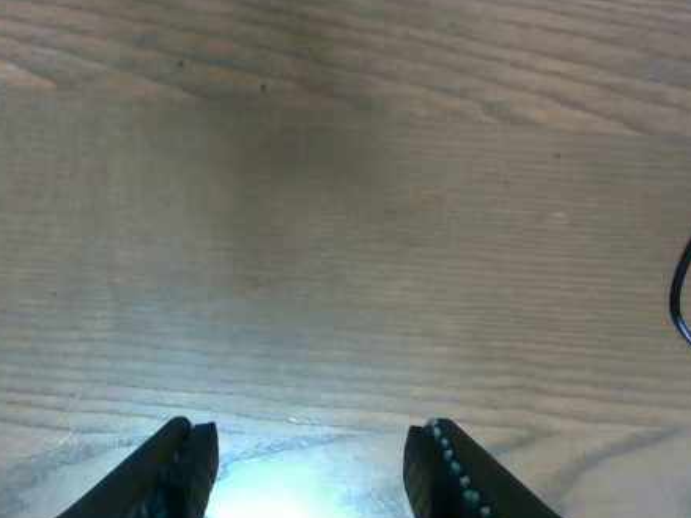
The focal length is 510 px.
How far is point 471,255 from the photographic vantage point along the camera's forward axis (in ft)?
0.986

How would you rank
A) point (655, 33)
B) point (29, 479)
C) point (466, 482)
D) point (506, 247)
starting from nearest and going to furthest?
point (466, 482)
point (29, 479)
point (506, 247)
point (655, 33)

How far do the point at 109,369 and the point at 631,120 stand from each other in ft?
1.113

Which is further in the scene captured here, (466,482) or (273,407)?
(273,407)

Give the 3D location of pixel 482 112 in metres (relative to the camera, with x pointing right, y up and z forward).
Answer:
(0.080, 0.086, 0.309)

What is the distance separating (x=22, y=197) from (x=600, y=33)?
0.351 m

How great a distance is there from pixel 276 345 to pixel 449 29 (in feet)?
0.692

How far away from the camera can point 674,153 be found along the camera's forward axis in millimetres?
332

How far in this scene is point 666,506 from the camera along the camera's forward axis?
1.025ft

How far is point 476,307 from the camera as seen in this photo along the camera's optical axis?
0.299 metres

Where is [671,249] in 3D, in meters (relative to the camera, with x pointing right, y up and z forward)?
(0.200, 0.006, 0.326)

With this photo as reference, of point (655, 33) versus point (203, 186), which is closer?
point (203, 186)

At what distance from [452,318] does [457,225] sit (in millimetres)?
53

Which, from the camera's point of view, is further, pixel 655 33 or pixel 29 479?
pixel 655 33

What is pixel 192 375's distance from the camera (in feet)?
0.869

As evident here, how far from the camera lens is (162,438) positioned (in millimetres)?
80

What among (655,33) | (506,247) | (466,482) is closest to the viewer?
(466,482)

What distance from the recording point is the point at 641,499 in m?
0.310

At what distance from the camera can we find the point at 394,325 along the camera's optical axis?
288 mm

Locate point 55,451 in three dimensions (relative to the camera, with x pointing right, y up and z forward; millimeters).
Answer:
(-148, -98, 248)

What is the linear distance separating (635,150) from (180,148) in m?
0.273

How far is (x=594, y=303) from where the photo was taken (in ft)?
1.028

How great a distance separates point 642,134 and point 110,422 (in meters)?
0.353
